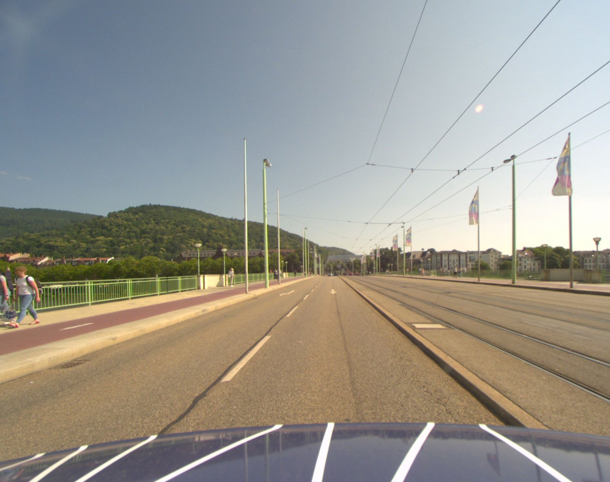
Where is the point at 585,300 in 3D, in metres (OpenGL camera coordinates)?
(13.55, -2.82, -12.83)

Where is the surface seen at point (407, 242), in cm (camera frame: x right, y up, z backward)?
(2006, -31, -5598)

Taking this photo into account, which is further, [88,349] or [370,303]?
[370,303]

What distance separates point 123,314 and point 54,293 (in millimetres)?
2579

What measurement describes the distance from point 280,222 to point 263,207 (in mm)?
6414

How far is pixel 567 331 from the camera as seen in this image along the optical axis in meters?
6.47

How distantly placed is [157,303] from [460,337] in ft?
44.2

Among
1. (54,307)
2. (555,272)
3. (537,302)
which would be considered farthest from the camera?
(555,272)

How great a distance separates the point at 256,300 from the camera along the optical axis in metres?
17.4

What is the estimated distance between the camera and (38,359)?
5.69m

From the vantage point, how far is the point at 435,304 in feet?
38.5

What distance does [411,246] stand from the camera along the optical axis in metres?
55.6

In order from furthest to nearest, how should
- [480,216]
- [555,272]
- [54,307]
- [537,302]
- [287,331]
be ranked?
[480,216] > [555,272] > [537,302] > [54,307] > [287,331]

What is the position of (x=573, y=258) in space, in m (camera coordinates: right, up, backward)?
(17.12, -1.08, -17.29)

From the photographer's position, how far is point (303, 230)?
5823 centimetres

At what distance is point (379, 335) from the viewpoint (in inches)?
277

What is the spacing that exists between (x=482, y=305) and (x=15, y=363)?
13632mm

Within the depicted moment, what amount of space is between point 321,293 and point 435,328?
526 inches

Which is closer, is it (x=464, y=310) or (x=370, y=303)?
(x=464, y=310)

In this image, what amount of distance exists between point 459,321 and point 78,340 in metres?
9.72

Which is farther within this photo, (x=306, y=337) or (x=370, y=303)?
(x=370, y=303)

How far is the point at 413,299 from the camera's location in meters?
14.2

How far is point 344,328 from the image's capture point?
7982 millimetres
